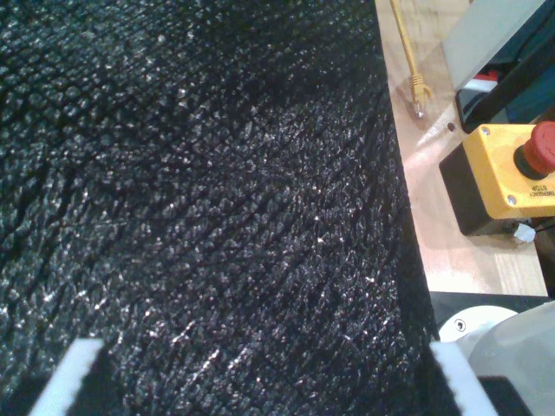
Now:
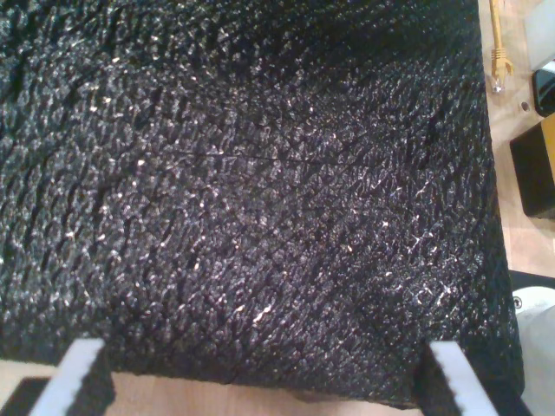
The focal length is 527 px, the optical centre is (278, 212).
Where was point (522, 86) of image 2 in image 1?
[446, 107]
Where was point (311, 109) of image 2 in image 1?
[211, 163]
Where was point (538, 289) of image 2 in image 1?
[483, 307]
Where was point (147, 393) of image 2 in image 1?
out of view
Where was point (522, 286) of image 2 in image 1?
[465, 307]
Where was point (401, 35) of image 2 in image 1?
[302, 79]
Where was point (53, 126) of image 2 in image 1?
out of view
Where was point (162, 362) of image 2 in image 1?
out of view
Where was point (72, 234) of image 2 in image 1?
out of view
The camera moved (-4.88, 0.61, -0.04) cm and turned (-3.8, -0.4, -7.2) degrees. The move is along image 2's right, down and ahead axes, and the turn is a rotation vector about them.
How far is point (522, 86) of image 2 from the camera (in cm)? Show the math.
In image 1: (446, 107)
Lens distortion: small
Corrected for the turn = (446, 107) rotated by (3.8, 0.4, 7.2) degrees = (467, 93)
Disparity in x = 467 - 522 = -55 px
Pixels from centre = 467 - 278 = 189 px
Depth = (focal length · move right - pixels from centre · move ahead) / disparity = (527 · (-4.88) - 189 · (-0.04)) / (-55) = (-2571.76 - (-7.56)) / (-55) = -2564.2 / (-55) = 46.6 cm
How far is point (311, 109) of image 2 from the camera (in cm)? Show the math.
In image 1: (211, 163)
Lens distortion: small
Corrected for the turn = (211, 163) rotated by (3.8, 0.4, 7.2) degrees = (223, 120)
Disparity in x = 223 - 311 = -88 px
Pixels from centre = 223 - 278 = -55 px
Depth = (focal length · move right - pixels from centre · move ahead) / disparity = (527 · (-4.88) - (-55) · (-0.04)) / (-88) = (-2571.76 - 2.2) / (-88) = -2573.96 / (-88) = 29.2 cm
